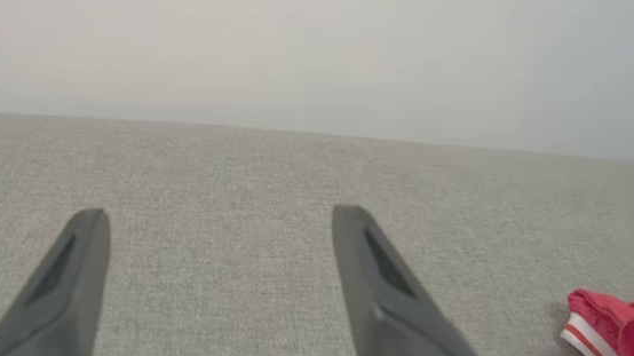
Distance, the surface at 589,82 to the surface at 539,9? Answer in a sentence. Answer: Between the surface at 589,82 and the surface at 539,9, the distance is 12.4 cm.
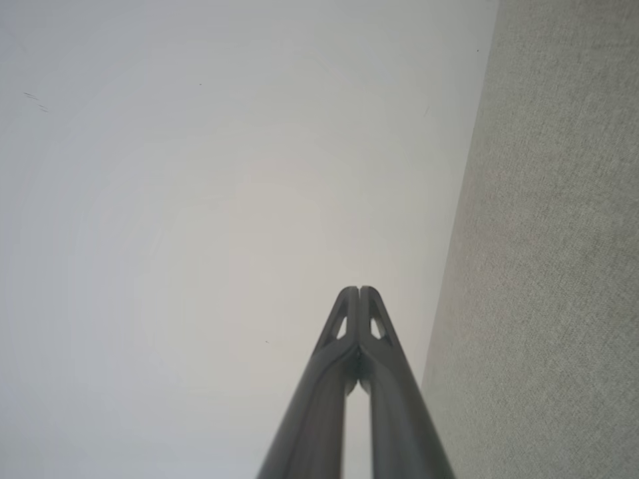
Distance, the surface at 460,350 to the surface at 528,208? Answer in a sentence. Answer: Between the surface at 460,350 and the surface at 528,208, the distance is 18.1 cm.
